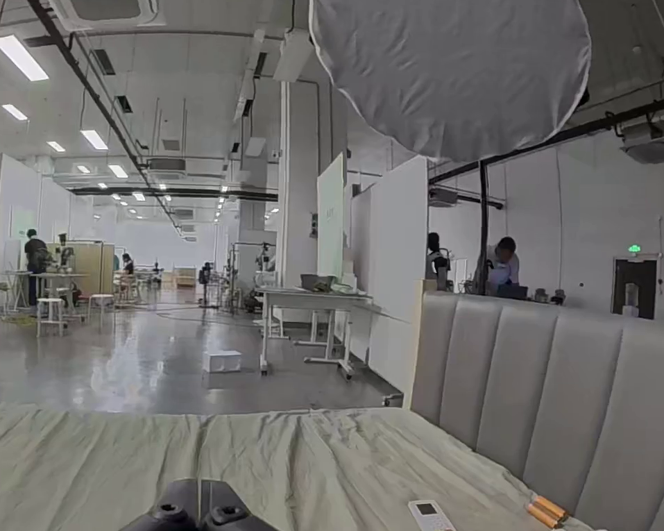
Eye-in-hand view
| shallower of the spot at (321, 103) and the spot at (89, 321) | spot at (89, 321) |
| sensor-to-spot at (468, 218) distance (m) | 9.66 |
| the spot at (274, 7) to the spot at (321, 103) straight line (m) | 2.18 |
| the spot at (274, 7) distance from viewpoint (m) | 4.28 |
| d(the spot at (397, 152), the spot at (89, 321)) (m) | 6.30 |
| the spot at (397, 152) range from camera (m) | 7.68 |
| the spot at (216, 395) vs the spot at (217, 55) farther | spot at (217, 55) |
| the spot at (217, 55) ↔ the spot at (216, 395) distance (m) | 5.99 |
